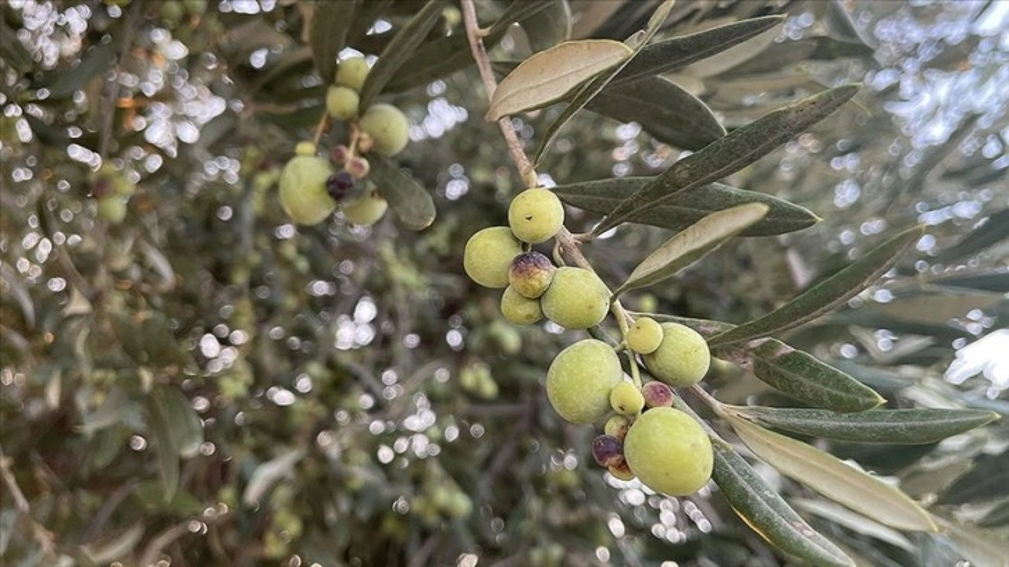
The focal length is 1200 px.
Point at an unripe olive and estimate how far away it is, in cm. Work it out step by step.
Position in the image: (669, 452)
Endpoints: (634, 420), (703, 484)
Size in pixels = √((703 − 634)² + (484 − 420)²) = 94 px
True size ≈ 1.6 cm
Depth = focal length × true size ÷ size in pixels = 1200 × 1.6 ÷ 94 = 20.4 cm
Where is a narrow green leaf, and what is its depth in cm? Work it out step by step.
Position in the image: (731, 152)
Endpoints: (592, 232), (856, 85)
Size in pixels = √((856 − 592)² + (232 − 85)²) = 302 px
True size ≈ 5.7 cm
Depth = focal length × true size ÷ size in pixels = 1200 × 5.7 ÷ 302 = 22.6 cm
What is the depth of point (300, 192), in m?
0.298
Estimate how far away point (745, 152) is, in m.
0.228
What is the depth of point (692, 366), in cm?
22.0
